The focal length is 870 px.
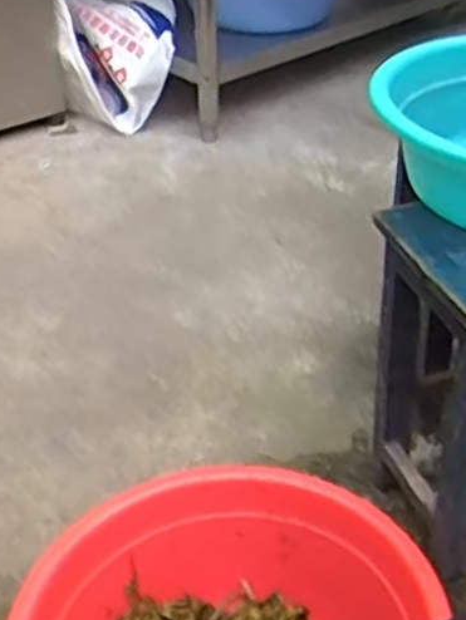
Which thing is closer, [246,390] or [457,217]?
[457,217]

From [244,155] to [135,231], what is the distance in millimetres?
417

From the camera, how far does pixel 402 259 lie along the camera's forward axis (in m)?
0.925

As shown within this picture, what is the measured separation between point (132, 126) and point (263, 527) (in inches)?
49.12

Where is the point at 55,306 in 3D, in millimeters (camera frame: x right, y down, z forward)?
(-289, -6, 1462)

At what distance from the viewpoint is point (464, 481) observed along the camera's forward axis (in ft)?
3.145

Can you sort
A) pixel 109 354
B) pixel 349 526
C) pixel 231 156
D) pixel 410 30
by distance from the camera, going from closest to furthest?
1. pixel 349 526
2. pixel 109 354
3. pixel 231 156
4. pixel 410 30

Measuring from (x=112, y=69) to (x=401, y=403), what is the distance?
1248mm

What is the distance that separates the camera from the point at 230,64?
2235mm

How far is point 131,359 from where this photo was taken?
1382mm

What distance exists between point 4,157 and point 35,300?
0.547m

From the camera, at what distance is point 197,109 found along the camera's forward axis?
1978 mm

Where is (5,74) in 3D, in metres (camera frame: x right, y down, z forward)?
(-0.482, -0.502, 1.885)

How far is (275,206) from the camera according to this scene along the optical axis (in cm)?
179.8

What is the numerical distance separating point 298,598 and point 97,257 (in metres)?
0.764

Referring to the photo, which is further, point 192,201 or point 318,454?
point 192,201

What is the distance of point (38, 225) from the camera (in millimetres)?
1679

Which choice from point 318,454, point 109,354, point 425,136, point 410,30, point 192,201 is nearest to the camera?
point 425,136

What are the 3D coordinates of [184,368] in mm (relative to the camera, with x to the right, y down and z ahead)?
(-74, 89, 1358)

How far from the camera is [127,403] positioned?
129.6cm

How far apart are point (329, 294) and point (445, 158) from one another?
0.687m

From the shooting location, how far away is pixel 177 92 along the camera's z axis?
77.19 inches
